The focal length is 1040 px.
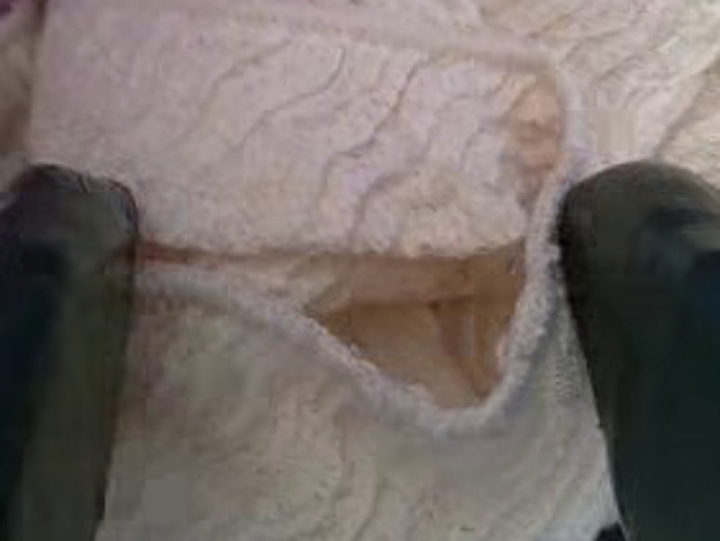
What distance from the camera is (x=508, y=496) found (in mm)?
102

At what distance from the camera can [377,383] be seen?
9.3 centimetres

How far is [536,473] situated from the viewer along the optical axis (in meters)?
0.101

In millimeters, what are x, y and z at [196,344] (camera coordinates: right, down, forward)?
(-15, 7, 93)

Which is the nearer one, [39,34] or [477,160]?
[477,160]

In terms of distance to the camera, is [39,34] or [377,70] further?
[39,34]

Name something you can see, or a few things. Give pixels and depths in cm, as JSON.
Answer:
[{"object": "cream crinkled garment", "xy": [475, 126], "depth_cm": 9.5}]

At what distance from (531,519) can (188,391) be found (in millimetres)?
35

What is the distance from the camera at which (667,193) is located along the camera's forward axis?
0.087 meters

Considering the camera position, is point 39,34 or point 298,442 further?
point 39,34

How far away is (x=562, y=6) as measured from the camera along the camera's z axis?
4.10 inches

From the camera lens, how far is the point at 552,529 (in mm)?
104

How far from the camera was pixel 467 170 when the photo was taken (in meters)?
0.094

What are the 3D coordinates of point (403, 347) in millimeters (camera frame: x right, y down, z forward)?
(4, 7, 98)

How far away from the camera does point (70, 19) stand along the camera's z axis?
11.0cm

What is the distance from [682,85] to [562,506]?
42mm

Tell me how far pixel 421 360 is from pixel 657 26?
4.0 cm
